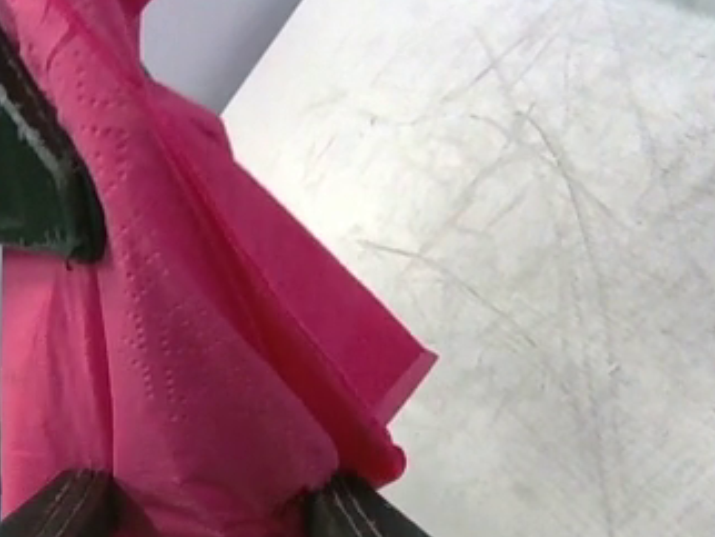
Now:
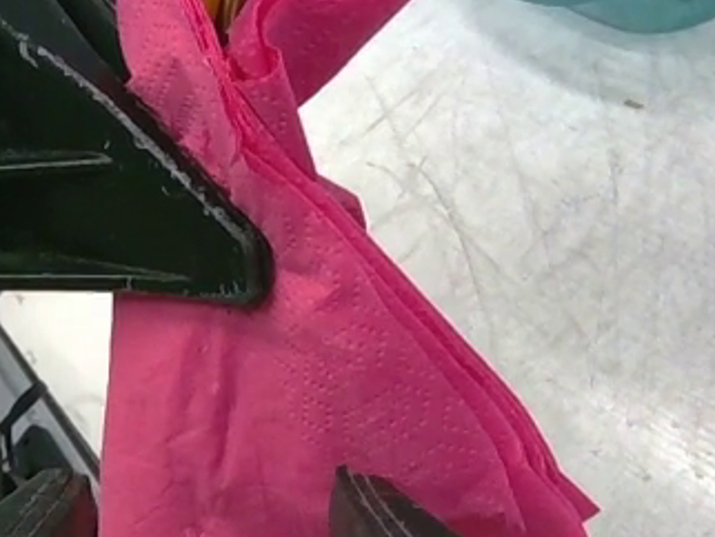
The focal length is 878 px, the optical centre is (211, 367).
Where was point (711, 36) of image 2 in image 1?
out of view
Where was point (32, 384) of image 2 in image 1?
hidden
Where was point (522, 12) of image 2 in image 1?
out of view
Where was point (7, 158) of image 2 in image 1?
moved
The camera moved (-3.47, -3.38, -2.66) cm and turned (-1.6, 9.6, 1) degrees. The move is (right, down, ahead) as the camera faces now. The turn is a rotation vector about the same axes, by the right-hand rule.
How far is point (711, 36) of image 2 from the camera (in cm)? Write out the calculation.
In image 1: out of view, so can't triangulate
Estimated depth ≈ 42.2 cm
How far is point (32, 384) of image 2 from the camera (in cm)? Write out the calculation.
In image 1: hidden, so can't triangulate
Estimated depth ≈ 67.5 cm
